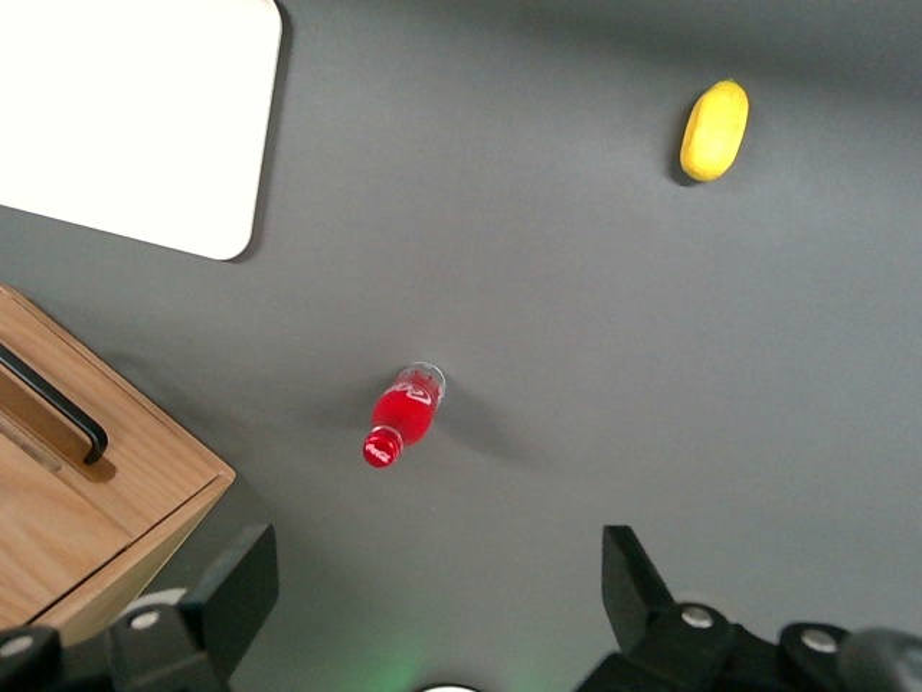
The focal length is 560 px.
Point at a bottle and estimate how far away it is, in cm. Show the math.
Position in the image: (405, 410)
Endpoints: (377, 402), (427, 428)
Apparent span = √((427 - 377)² + (428 - 402)²) = 56 px
Real span ≈ 5.0 cm
Depth = focal length × real span / apparent span = 560 × 5.0 / 56 = 50.0 cm
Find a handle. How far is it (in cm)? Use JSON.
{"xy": [39, 385], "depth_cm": 50.3}
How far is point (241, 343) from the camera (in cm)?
61.8
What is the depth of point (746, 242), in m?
0.556
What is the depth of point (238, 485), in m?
0.657
